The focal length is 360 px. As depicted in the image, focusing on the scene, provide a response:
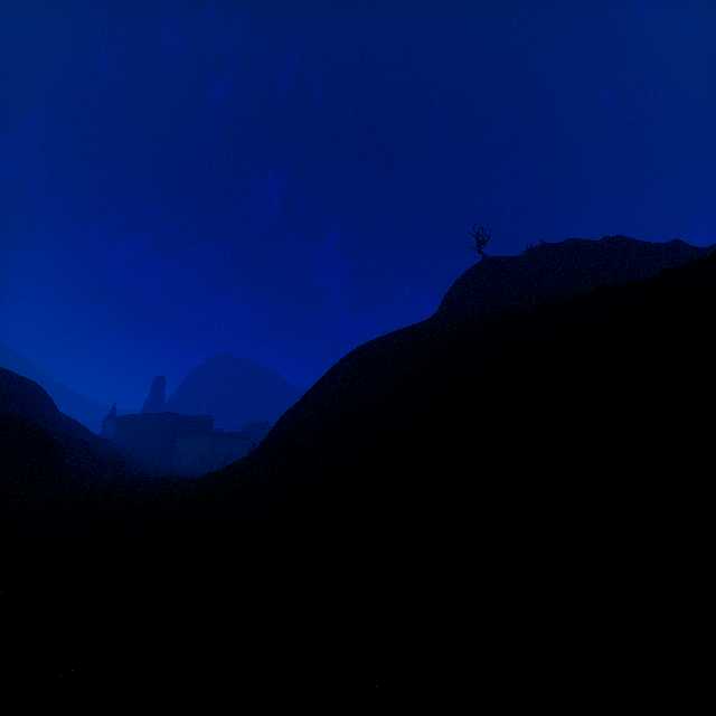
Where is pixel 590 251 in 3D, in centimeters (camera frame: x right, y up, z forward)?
(1943, 894, 2997)

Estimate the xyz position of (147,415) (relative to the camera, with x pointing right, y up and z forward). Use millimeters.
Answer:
(-44180, -12070, 75000)

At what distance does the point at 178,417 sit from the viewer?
7475 centimetres

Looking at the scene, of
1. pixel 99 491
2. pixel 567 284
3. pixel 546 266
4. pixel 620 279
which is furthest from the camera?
pixel 546 266

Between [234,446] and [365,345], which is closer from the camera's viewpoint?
[365,345]

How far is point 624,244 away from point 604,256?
11.4 feet

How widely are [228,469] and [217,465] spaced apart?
54.1m

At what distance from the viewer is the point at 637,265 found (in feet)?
87.1

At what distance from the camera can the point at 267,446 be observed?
826 inches

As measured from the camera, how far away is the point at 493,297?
28.7 metres

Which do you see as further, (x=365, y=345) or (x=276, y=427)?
(x=365, y=345)

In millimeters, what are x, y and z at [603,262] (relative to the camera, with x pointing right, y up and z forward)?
(19346, 7536, 28203)

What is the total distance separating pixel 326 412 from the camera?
20062mm

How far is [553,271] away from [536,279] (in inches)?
66.4

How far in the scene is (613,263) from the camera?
27656 mm

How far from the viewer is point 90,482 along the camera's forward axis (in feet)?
63.9

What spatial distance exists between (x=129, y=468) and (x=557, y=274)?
43656 mm

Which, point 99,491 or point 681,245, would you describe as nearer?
point 99,491

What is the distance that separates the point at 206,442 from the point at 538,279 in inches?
2488

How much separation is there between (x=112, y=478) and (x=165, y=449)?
163 ft

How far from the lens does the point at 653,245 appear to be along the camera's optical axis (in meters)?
29.8

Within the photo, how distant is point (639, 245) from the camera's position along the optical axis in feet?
97.8

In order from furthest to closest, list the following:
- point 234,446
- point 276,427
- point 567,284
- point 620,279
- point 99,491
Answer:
point 234,446 → point 567,284 → point 620,279 → point 276,427 → point 99,491
